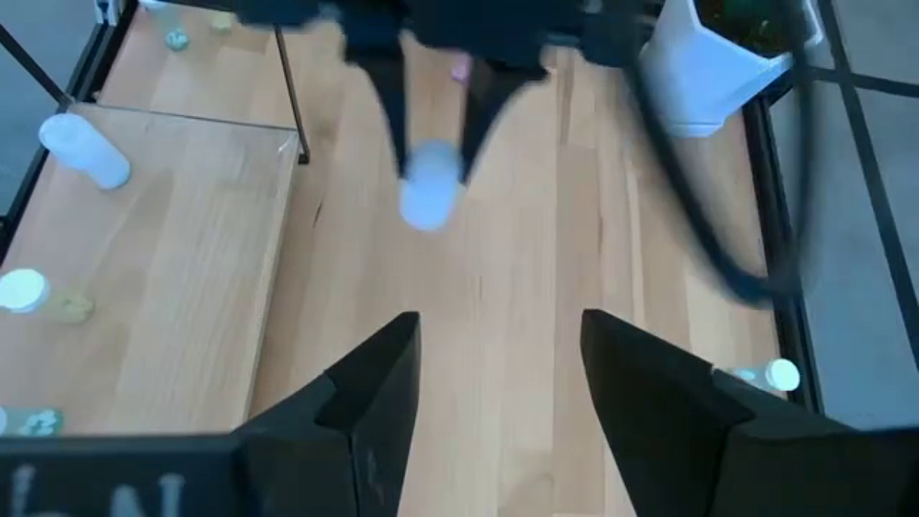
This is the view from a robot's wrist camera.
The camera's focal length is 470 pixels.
Input: How far across, left or right, is the white-capped bottle at [30, 296] from the jaws?
Output: Left by 0.282 meters.
Input: If I'm the end effector, what's the offset to the white bottle at [72, 138] from my fingertips?
Output: Left by 0.290 meters; up by 0.020 meters; forward by 0.246 meters.
Input: How much farther forward along the approach axis is the white-capped bottle at [30, 296] than the fingertips?
Output: 0.169 meters.
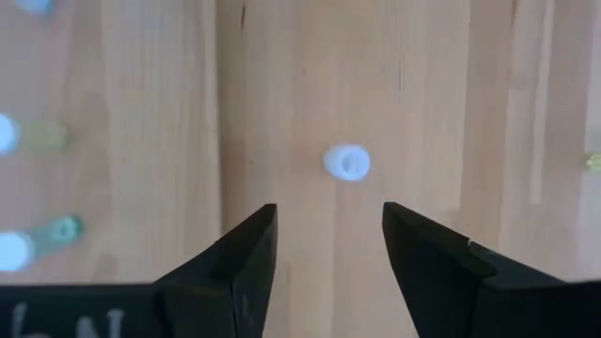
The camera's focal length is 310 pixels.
Input: How far across, left or right, is the small bottle at [347, 161] from the jaws?
Output: Right by 0.031 meters.
Input: How much farther forward along the approach axis is the small bottle at [347, 161] than the fingertips?
Output: 0.153 meters.
